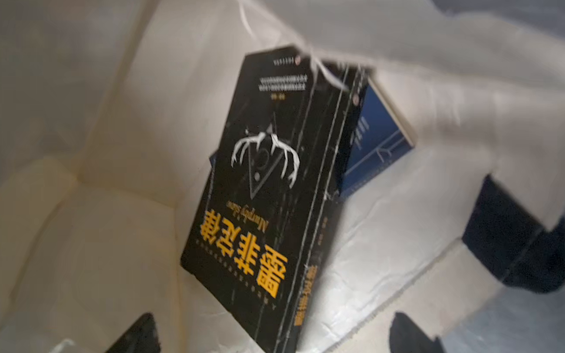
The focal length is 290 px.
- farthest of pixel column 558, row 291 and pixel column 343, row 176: Pixel column 343, row 176.
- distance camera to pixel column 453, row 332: 0.165 m.
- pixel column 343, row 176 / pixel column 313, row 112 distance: 0.048 m.
